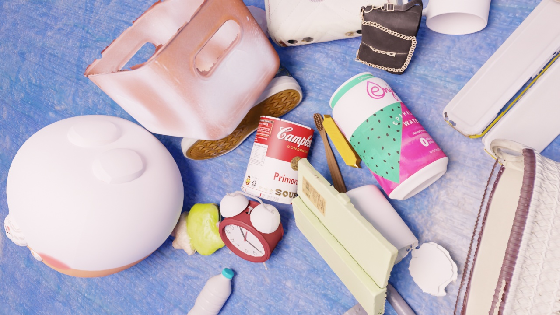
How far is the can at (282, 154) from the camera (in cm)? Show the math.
Edges: (288, 120), (266, 199)
Physical size ≈ 12.5 cm
Apparent size = sqrt((288 - 266)^2 + (199 - 120)^2) = 82 px
Focal length ≈ 400 px
Depth = focal length * physical size / apparent size = 400 * 12.5 / 82 = 61.0 cm
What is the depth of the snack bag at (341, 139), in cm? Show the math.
Edges: (323, 115), (360, 168)
Physical size ≈ 9.7 cm
Apparent size = sqrt((360 - 323)^2 + (168 - 115)^2) = 65 px
Depth = focal length * physical size / apparent size = 400 * 9.7 / 65 = 59.7 cm
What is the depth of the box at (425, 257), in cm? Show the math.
Edges: (351, 189), (448, 284)
Physical size ≈ 17.6 cm
Apparent size = sqrt((448 - 351)^2 + (284 - 189)^2) = 136 px
Depth = focal length * physical size / apparent size = 400 * 17.6 / 136 = 51.8 cm
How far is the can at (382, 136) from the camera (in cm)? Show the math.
Edges: (343, 83), (426, 187)
Physical size ≈ 17.9 cm
Apparent size = sqrt((426 - 343)^2 + (187 - 83)^2) = 133 px
Depth = focal length * physical size / apparent size = 400 * 17.9 / 133 = 53.8 cm
